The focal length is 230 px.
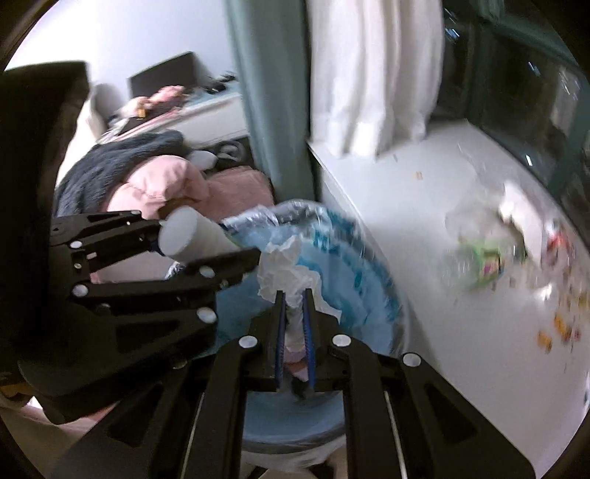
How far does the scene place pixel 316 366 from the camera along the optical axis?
69mm

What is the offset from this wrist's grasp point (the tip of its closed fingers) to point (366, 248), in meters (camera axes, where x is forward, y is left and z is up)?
(0.084, -0.072, 0.032)

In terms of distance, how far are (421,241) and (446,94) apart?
0.738 m

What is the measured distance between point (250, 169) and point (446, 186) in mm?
490

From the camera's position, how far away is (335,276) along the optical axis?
0.936 feet

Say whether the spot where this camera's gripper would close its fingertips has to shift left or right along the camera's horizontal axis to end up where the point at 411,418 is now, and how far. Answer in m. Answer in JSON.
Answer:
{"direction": "right", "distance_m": 0.032}

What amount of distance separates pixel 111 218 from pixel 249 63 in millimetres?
408

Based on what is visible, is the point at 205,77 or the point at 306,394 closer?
the point at 306,394

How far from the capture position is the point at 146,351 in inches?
2.14

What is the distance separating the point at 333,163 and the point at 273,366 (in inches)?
19.56

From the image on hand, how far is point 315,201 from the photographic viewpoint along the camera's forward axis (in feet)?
2.613

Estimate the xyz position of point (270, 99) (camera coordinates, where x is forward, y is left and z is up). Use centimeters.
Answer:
(40.9, 4.7, 31.0)

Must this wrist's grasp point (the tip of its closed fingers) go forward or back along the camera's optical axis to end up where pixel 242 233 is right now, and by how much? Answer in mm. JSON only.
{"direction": "forward", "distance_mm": 130}

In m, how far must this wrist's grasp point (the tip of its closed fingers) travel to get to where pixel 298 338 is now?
0.019

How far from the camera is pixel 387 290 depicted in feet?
0.626

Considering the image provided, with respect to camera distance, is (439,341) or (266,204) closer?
(439,341)

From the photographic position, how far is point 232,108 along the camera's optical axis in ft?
1.855

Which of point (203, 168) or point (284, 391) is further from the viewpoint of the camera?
point (203, 168)

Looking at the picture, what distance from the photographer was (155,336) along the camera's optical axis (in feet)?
0.214

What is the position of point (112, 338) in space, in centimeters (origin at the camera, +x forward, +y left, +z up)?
(5.2, 5.9, -3.1)

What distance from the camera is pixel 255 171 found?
0.544 meters

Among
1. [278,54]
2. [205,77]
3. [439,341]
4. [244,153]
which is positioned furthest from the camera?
[205,77]

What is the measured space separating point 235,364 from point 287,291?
0.064 m

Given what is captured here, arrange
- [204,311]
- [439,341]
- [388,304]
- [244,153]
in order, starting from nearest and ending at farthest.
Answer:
[204,311] → [388,304] → [439,341] → [244,153]

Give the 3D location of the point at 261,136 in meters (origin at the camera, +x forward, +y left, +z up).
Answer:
(0.489, 0.073, 0.255)

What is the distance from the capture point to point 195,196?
39.8 centimetres

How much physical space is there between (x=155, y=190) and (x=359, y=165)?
1.384 ft
